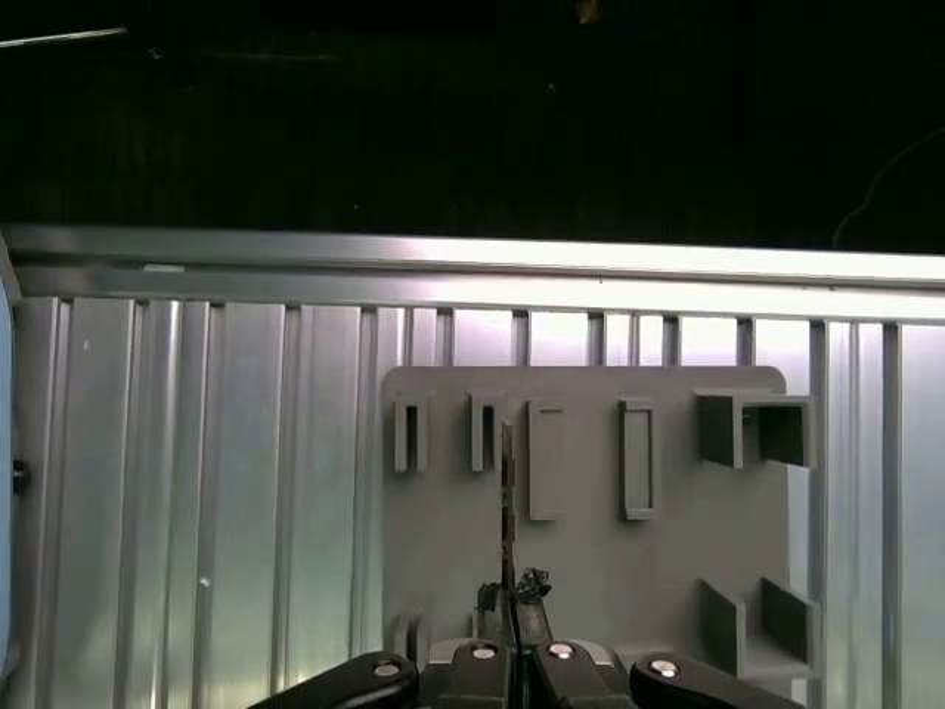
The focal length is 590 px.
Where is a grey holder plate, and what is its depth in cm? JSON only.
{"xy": [651, 494], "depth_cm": 28.6}
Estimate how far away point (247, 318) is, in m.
0.30
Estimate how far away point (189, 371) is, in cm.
30.2
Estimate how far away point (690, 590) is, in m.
0.29
